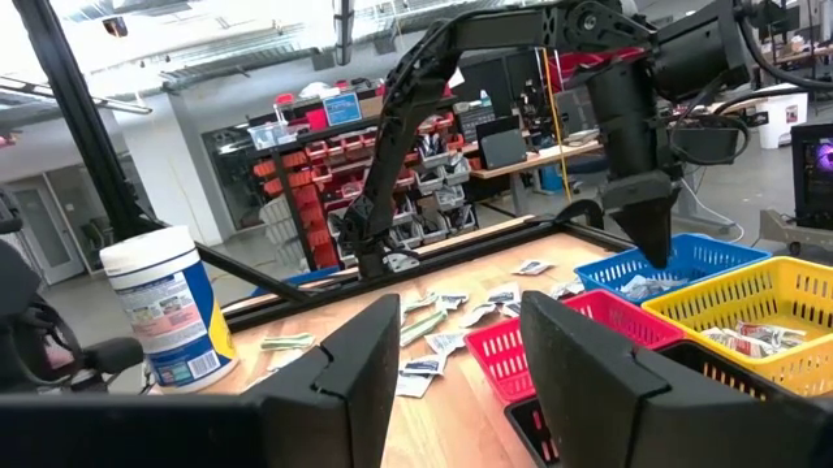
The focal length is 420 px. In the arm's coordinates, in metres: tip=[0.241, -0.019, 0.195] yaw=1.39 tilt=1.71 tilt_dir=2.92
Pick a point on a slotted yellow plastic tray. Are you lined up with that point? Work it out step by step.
Slotted yellow plastic tray: pixel (776, 291)
Where the gripper would land, going straight down: below the picture
Gap right in the picture ≈ 0.289 m
Gap up in the picture ≈ 0.266 m
Picture right, in the arm's axes = (cos(yaw), sin(yaw)) = (cos(1.39), sin(1.39)) = (0.180, 0.984)
Picture up, in the arm's axes = (-sin(yaw), cos(yaw)) = (-0.984, 0.180)
Move = gap right × picture right + gap up × picture up = 0.289 × (0.180, 0.984) + 0.266 × (-0.984, 0.180) = (-0.210, 0.332) m
Target = tip + move = (0.241, -0.019) + (-0.210, 0.332) = (0.031, 0.313) m
Distance to move = √((-0.210)² + 0.332²) = 0.393 m
Lined up (within 0.02 m)? 0.393 ≥ 0.02, so no
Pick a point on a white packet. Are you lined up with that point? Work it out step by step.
White packet: pixel (411, 384)
Where the gripper would land, going straight down: below the picture
Gap right in the picture ≈ -0.071 m
Gap up in the picture ≈ 0.298 m
Picture right, in the arm's axes = (cos(yaw), sin(yaw)) = (cos(1.39), sin(1.39)) = (0.180, 0.984)
Picture up, in the arm's axes = (-sin(yaw), cos(yaw)) = (-0.984, 0.180)
Move = gap right × picture right + gap up × picture up = -0.071 × (0.180, 0.984) + 0.298 × (-0.984, 0.180) = (-0.306, -0.016) m
Target = tip + move = (0.241, -0.019) + (-0.306, -0.016) = (-0.065, -0.035) m
Distance to move = √((-0.306)² + (-0.016)²) = 0.306 m
Lined up (within 0.02 m)? 0.306 ≥ 0.02, so no
